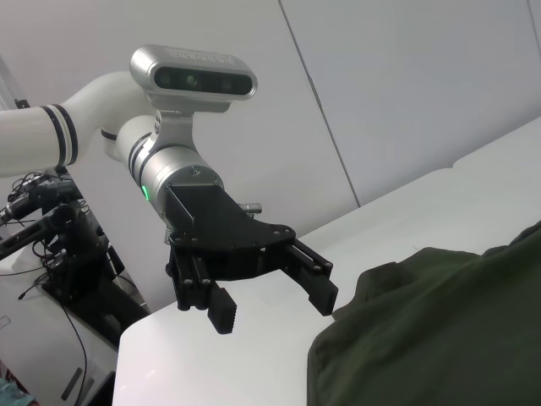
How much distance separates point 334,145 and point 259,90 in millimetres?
159

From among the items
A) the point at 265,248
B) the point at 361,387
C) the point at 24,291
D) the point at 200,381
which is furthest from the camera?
the point at 24,291

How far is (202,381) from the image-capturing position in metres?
0.60

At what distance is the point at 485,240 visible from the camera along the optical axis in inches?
24.33

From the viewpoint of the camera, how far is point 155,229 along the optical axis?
33.47 inches

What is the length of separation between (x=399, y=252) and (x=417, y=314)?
0.500 feet

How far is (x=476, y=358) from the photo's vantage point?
451 millimetres

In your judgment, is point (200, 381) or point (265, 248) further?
point (200, 381)

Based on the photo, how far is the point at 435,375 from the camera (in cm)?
45.4

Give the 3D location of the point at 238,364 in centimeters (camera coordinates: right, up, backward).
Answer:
(-4.3, -18.7, -60.4)

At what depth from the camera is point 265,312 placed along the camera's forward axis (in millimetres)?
689

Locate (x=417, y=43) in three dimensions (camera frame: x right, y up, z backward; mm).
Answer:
(229, 261, -836)

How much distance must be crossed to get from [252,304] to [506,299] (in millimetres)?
343

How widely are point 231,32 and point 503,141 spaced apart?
0.48 meters

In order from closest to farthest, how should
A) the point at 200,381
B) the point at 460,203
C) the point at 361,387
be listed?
the point at 361,387
the point at 200,381
the point at 460,203

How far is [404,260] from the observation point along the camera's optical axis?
2.157 ft

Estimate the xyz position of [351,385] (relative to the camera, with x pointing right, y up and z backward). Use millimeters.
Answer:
(71, -171, -487)

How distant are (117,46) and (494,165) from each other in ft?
1.95

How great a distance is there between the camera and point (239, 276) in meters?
0.36

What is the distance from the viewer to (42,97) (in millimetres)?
755

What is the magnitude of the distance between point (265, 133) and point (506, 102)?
0.43m

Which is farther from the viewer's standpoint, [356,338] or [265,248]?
[356,338]
